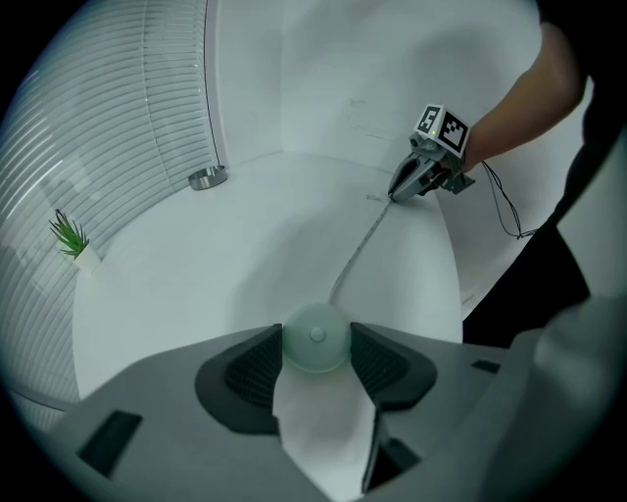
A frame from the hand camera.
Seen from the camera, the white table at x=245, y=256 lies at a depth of 0.174 m.
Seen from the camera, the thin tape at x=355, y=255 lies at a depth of 0.181 m.
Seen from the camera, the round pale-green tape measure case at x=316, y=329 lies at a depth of 0.098 m.
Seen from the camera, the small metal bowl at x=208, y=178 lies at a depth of 0.299 m.
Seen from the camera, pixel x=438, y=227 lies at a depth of 0.235 m.
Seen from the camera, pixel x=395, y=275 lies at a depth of 0.161 m.
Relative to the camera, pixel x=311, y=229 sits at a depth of 0.212 m.
